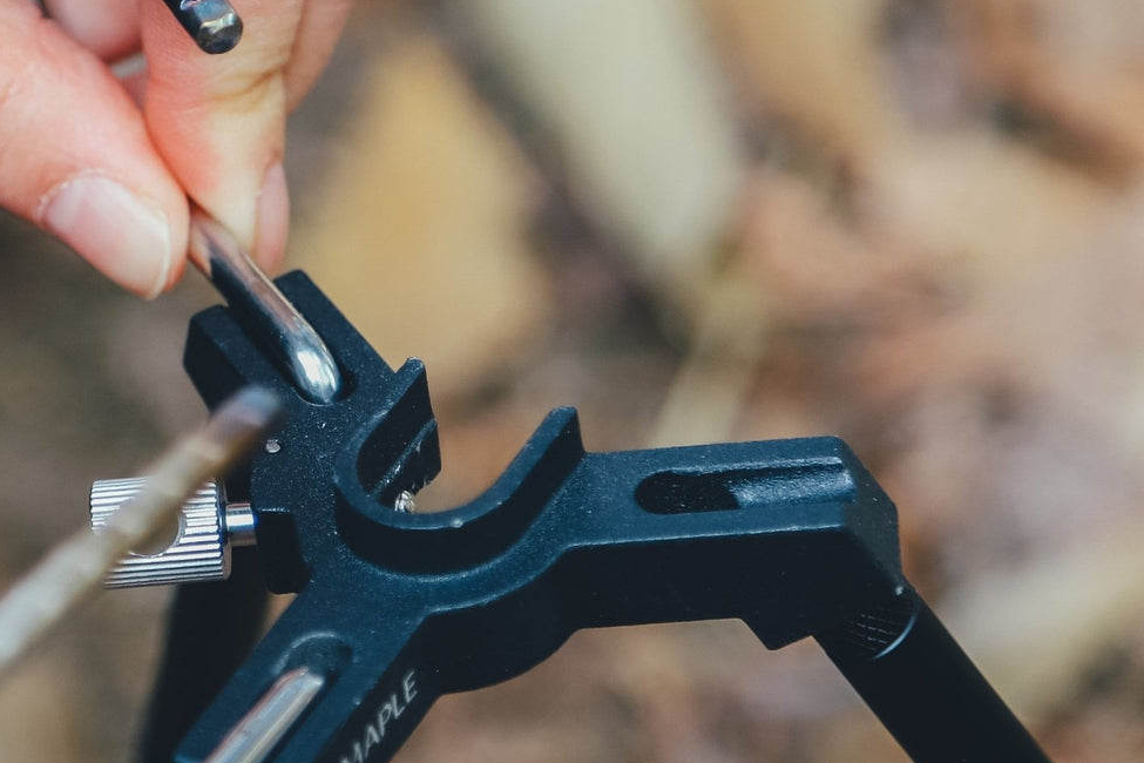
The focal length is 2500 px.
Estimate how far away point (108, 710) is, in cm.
37.3
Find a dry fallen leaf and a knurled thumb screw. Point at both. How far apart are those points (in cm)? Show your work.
Dry fallen leaf: at (607, 42), depth: about 43.8 cm
Knurled thumb screw: at (188, 541), depth: about 21.4 cm
Gap in the image plane: about 9.2 cm
Depth gap = 43.8 - 21.4 = 22.4 cm
Straight-line distance = sqrt(gap in the image plane^2 + depth gap^2) = sqrt(9.2^2 + 22.4^2) = 24.2 cm
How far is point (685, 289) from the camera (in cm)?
41.1
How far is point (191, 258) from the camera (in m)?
0.254
